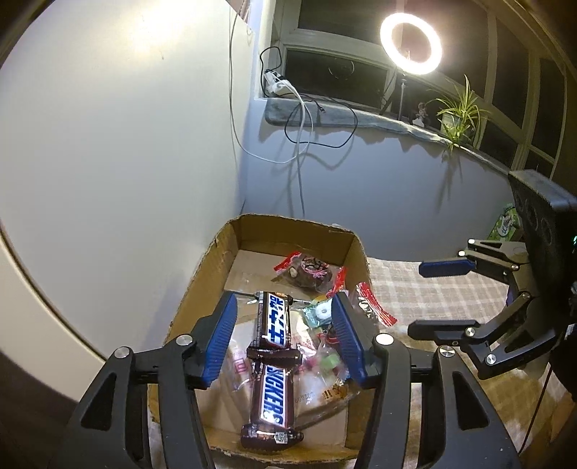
Ranking pixel (265, 392) and the stone sill @ (360, 119) by distance from the camera, which comes out farther? Answer in a sentence. -> Ranking pixel (265, 392) and the stone sill @ (360, 119) by depth, the farther comes out as the stone sill @ (360, 119).
Tell me the distance from the viewpoint to the power strip @ (276, 84). Answer in a sentence. -> Relative to the camera, the power strip @ (276, 84) sits at a depth of 588 mm.
Distance from camera to pixel (417, 178) minus distance to pixel (100, 163): what is it? Answer in a sentence. -> From the viewpoint, pixel (417, 178) is farther than pixel (100, 163) by approximately 538 mm.
Give me the range from the camera to the pale wall @ (119, 144). Answer in a sentence. -> The distance from the camera to the pale wall @ (119, 144) is 114 mm.
Identify the one closer to the camera: pixel (353, 354) or pixel (399, 126). Answer in a sentence. -> In the comparison between pixel (353, 354) and pixel (399, 126), the closer to the camera is pixel (353, 354).
